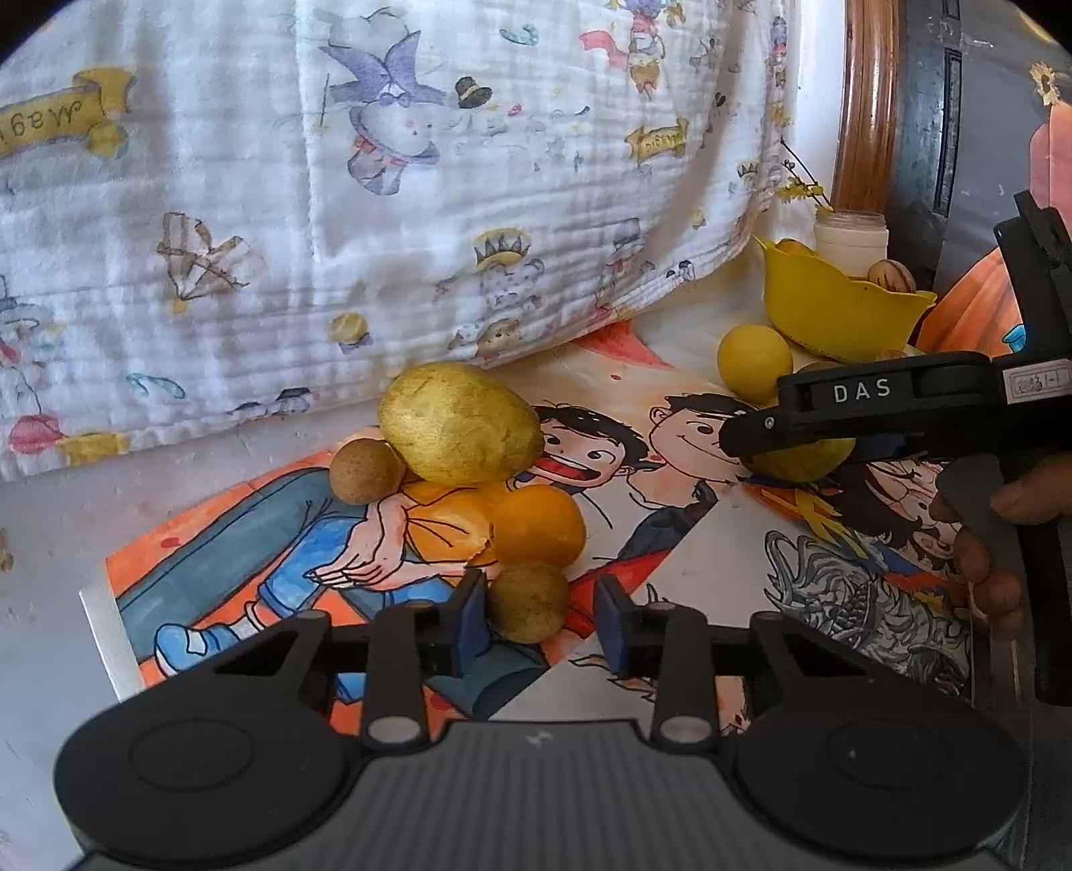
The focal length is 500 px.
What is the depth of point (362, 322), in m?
0.17
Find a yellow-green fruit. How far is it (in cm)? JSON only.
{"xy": [459, 427], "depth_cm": 19.3}
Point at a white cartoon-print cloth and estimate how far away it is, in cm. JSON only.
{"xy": [258, 207], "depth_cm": 12.4}
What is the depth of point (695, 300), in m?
0.45
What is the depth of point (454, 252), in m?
0.19
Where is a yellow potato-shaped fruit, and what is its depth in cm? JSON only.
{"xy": [754, 352], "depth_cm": 30.9}
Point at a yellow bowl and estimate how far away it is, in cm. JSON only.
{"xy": [835, 315], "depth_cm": 39.4}
